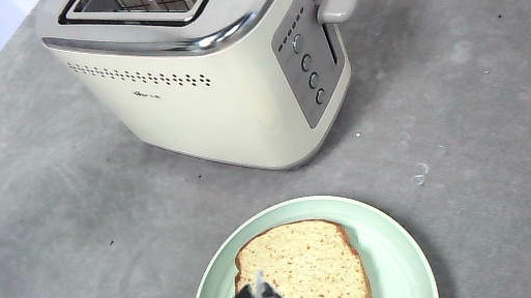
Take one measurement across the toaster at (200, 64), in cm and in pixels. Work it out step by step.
Real size ≈ 26.7 cm
Endpoints: (64, 64), (349, 64)
Size in pixels = 349 - 64 = 285 px
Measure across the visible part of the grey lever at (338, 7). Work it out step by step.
Real size ≈ 2.8 cm
Endpoints: (319, 7), (354, 7)
Size in pixels = 354 - 319 = 35 px
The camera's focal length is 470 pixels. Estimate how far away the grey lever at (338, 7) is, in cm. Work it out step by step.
Distance = focal length × real size / size in pixels = 470 × 2.8 / 35 = 37.6 cm
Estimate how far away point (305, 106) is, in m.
0.404
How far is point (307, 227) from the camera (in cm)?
40.8
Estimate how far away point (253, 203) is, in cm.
47.2
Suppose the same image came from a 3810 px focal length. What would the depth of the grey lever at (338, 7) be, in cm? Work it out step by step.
Distance = focal length × real size / size in pixels = 3810 × 2.8 / 35 = 304.8 cm
